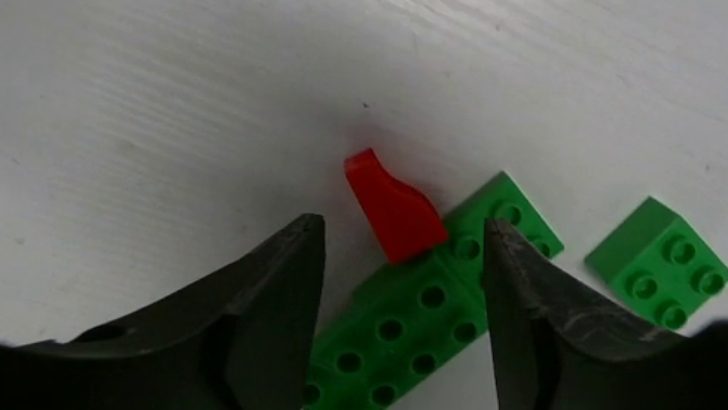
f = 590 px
Question: Is the horizontal gap from the small green brick located at (657, 263) to the right edge bigger than half the image width?
Answer: No

Question: The arm nudges the red lego located at (405, 221) directly toward the small green brick located at (657, 263). In which image direction does the red lego located at (405, 221) move, right or left?
Answer: Right

